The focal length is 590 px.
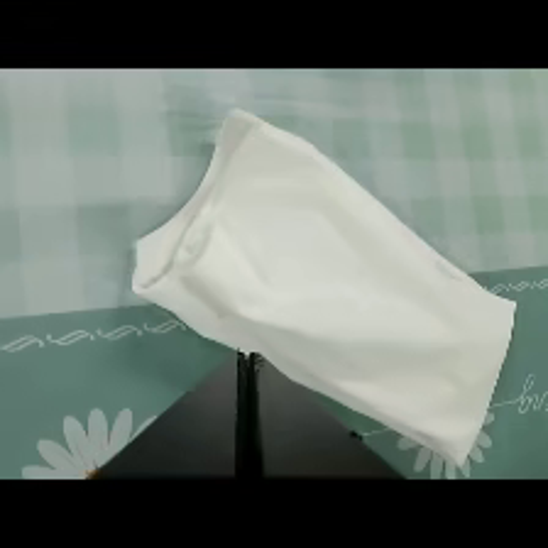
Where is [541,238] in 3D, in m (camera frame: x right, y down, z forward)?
(0.305, -0.048, 0.626)

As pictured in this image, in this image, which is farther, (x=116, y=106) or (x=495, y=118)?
(x=495, y=118)

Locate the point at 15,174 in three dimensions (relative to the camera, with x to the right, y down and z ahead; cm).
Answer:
(-16.7, -7.6, 41.0)

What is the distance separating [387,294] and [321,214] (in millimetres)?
89

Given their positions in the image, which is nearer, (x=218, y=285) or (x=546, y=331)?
(x=218, y=285)

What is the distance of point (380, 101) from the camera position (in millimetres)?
554

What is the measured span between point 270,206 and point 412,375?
7.47 inches

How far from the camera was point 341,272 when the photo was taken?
1.609 ft

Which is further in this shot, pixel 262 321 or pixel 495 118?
pixel 495 118

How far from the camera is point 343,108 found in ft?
1.755

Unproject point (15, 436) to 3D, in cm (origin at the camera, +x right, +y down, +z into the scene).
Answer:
(-15.9, 10.2, 39.0)

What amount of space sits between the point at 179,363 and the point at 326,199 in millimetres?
183

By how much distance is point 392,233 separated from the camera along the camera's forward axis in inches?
19.98

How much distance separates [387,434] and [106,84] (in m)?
0.371

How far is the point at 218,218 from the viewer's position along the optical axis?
0.470 m

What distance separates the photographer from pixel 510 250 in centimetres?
60.4

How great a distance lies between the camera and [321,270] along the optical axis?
1.591ft

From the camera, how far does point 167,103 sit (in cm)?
46.4

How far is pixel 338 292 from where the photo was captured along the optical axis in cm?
48.3

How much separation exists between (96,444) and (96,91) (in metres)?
0.259

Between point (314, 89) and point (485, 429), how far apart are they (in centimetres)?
35.7
